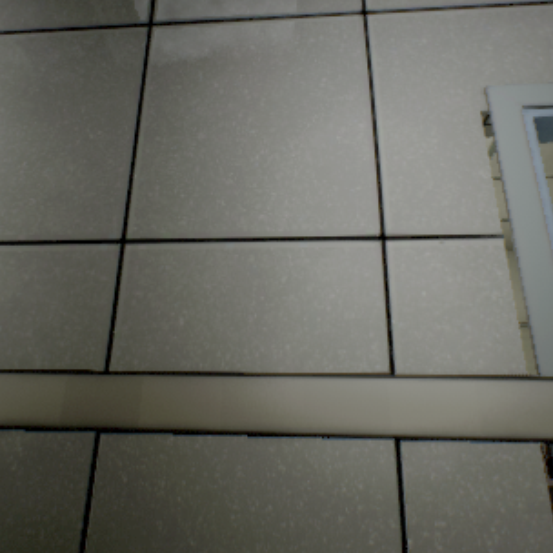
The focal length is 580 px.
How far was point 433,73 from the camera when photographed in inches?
86.7

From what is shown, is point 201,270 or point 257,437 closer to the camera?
point 257,437

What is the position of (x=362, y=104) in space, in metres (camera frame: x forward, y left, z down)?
(2.18, -0.33, -0.67)

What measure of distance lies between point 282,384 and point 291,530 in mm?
389

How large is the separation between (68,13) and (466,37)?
1.72m

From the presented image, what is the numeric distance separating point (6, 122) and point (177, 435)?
1415 millimetres

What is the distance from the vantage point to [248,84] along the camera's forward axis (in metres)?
2.24

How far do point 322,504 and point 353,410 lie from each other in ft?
0.90

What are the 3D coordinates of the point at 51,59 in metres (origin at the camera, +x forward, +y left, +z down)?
(2.34, 0.97, -0.94)

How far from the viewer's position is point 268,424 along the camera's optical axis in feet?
5.99

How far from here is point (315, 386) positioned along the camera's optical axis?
6.07ft

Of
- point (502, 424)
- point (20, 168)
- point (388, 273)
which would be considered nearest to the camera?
point (502, 424)

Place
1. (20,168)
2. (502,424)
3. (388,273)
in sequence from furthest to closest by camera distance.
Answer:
(20,168), (388,273), (502,424)

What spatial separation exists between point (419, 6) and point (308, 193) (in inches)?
38.3

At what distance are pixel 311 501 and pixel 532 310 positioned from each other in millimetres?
881

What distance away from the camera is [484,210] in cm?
203

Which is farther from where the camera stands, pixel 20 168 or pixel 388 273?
pixel 20 168

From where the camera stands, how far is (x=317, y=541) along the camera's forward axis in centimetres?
178

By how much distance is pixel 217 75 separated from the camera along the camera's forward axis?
2263mm

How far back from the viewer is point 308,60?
226cm

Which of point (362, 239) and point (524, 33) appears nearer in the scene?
point (362, 239)

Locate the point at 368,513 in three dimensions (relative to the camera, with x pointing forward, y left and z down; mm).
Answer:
(1794, -252, 650)

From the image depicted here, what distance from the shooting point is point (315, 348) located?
1.93 metres
